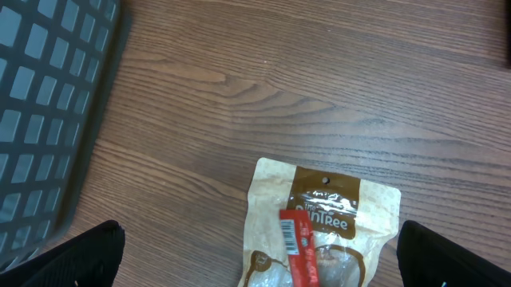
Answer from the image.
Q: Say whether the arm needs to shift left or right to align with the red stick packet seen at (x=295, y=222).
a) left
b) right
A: b
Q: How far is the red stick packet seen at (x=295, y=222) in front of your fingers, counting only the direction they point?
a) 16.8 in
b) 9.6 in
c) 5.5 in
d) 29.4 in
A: c
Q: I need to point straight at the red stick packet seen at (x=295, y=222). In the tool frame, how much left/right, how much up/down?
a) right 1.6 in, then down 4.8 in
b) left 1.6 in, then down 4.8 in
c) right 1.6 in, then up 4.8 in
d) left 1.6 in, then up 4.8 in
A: a
